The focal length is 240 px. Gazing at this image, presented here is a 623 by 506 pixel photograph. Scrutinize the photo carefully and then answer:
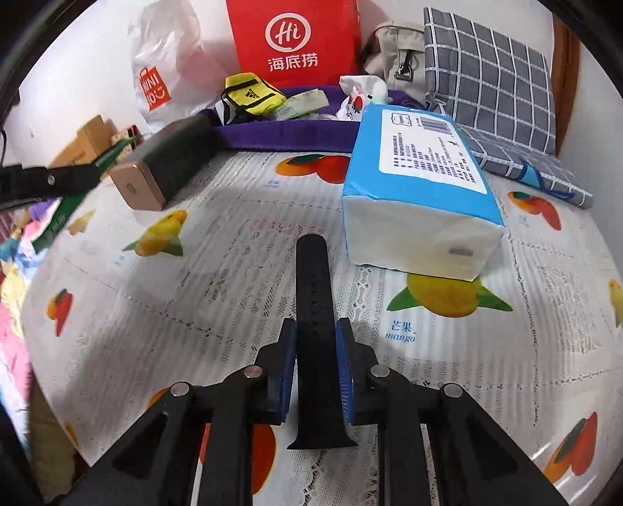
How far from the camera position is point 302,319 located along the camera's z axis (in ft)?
0.41

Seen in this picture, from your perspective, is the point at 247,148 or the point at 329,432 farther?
the point at 247,148

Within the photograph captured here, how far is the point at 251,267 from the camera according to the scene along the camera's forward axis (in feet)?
0.52

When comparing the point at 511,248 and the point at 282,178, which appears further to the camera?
the point at 282,178

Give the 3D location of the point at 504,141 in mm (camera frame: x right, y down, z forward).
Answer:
(292, -193, 250)

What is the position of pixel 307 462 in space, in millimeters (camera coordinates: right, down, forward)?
(-5, 94, 86)

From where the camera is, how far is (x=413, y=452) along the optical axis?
43 mm

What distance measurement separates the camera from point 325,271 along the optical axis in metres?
0.15

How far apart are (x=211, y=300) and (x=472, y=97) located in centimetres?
42.3

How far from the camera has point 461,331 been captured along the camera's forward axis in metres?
0.12

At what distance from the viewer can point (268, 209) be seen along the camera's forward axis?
0.19m

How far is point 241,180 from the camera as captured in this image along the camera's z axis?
22.9cm

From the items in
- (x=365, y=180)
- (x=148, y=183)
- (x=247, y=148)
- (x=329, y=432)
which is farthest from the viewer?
(x=247, y=148)

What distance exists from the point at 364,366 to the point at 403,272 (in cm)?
7.9

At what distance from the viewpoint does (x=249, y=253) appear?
166mm

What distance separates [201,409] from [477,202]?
151mm

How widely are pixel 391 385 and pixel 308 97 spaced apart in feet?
1.03

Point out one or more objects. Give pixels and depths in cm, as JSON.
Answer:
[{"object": "black strap", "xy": [314, 308], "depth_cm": 13.1}, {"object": "blue tissue pack", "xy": [421, 195], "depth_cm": 10.5}]
